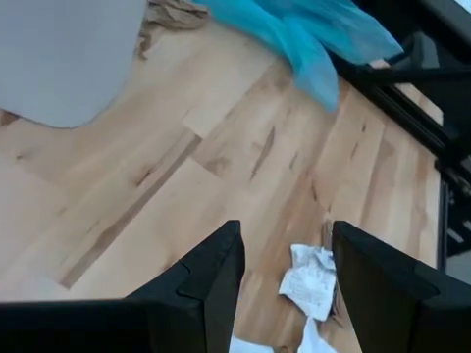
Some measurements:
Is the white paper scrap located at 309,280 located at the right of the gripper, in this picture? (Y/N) Y
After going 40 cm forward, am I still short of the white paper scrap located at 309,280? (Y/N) N
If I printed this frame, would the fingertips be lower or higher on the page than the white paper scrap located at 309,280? higher
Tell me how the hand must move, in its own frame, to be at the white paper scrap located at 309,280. 3.8 cm right, 15.0 cm down, 17.0 cm forward
